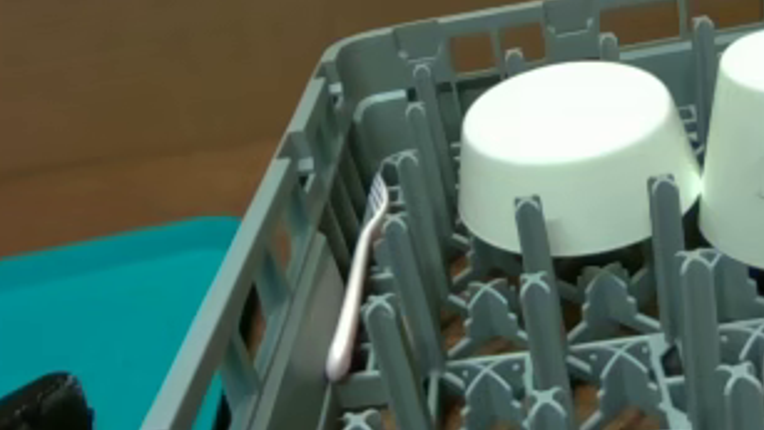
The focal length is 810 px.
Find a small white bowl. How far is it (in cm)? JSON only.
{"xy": [571, 128], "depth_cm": 35.6}
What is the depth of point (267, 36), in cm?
61.7
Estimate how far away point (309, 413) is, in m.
0.319
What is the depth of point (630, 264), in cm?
36.4
